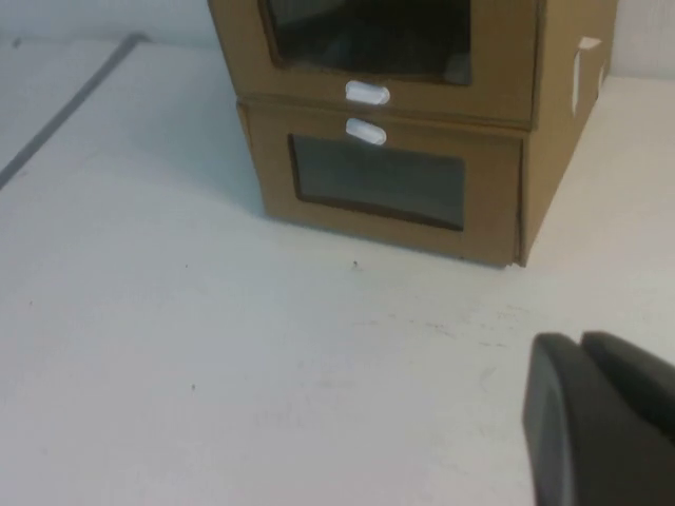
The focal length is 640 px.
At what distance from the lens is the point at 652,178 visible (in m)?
0.618

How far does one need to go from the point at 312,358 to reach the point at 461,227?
173 mm

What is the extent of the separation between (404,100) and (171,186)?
371 mm

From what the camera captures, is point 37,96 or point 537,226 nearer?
point 537,226

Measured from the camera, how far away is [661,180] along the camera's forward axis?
0.614 m

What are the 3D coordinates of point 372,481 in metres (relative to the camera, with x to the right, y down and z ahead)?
(0.031, 0.156, 0.450)

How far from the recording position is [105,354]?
588 mm

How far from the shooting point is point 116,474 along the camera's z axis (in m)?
0.493

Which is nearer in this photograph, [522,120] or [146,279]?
[522,120]

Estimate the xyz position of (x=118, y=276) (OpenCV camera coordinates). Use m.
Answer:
(-0.218, 0.017, 0.664)

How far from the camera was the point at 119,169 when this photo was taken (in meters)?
0.816

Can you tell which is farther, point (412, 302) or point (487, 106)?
point (412, 302)

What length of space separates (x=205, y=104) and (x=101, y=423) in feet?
1.657

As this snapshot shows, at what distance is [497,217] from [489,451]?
0.620 ft

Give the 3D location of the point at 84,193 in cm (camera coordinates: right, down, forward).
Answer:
(-30.0, -8.2, 79.0)

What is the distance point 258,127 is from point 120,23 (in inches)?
23.84

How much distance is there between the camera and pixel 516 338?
514mm

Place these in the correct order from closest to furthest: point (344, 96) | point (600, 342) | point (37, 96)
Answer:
1. point (600, 342)
2. point (344, 96)
3. point (37, 96)

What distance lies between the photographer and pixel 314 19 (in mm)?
494

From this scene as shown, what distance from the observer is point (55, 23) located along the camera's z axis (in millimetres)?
1133

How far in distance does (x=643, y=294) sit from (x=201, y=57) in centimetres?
75.0

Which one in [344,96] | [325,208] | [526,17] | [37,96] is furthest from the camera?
[37,96]

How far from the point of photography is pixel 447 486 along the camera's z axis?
0.436m
